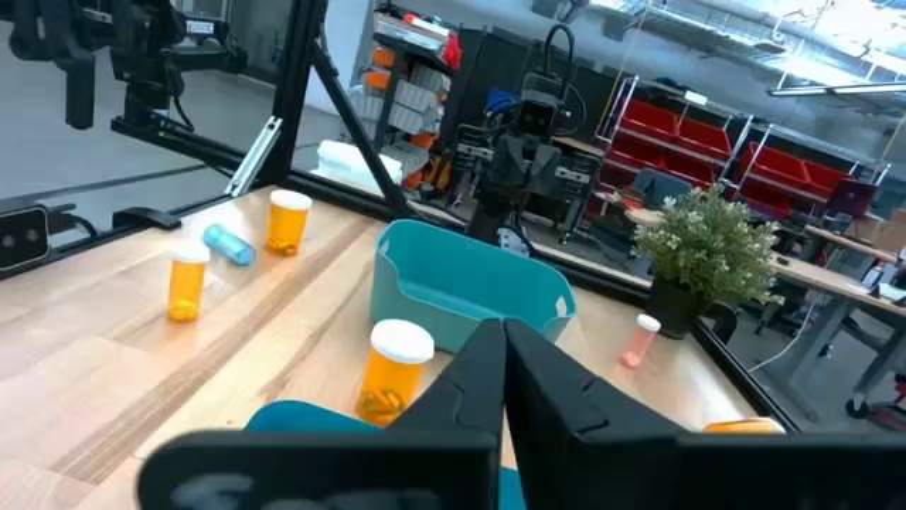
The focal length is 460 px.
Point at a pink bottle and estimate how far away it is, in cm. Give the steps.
Pixel: (649, 326)
Opposite edges: (626, 366), (650, 318)
Apparent size = sqrt((650 - 626)**2 + (366 - 318)**2) = 54 px
Real size ~ 6.5 cm
Depth = focal length * real size / apparent size = 460 * 6.5 / 54 = 55.4 cm
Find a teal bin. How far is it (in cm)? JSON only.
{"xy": [450, 282], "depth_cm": 54.9}
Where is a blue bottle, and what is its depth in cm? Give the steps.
Pixel: (221, 240)
Opposite edges: (205, 230), (254, 260)
Apparent size = sqrt((254 - 205)**2 + (260 - 230)**2) = 57 px
Real size ~ 6.3 cm
Depth = focal length * real size / apparent size = 460 * 6.3 / 57 = 50.8 cm
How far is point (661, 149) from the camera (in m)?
4.144
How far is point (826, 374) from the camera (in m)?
3.238
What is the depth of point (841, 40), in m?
4.028
